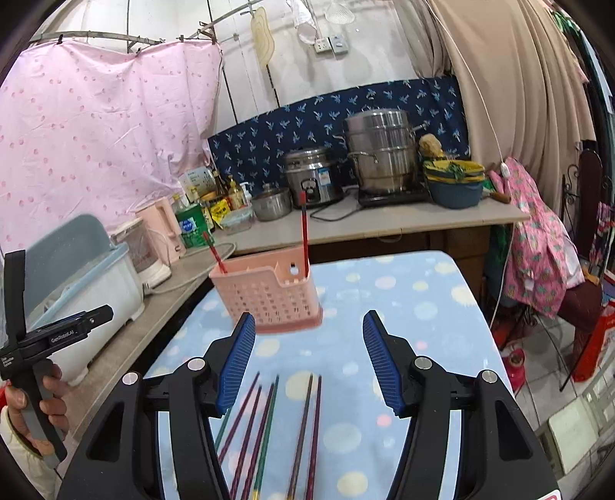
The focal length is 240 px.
How far is the spot at (x=310, y=359) to the spot at (x=438, y=199) in centimetres? -> 70.5 cm.
Checking: how far is the spot at (x=316, y=212) from the spot at (x=140, y=245) in centimetres? -> 69.5 cm.
Can you tell me which is farther away, the spot at (x=438, y=199) or the spot at (x=342, y=173)? -> The spot at (x=342, y=173).
What distance separates the spot at (x=224, y=308) from the camera in centimetres? -> 57.8 cm.
How far off is the spot at (x=224, y=308) from the spot at (x=138, y=89) in centimetres? -> 112.3 cm.
Please tell me the depth of the spot at (x=310, y=359) as seen from the camera. [centimetres] -> 37.4 cm.
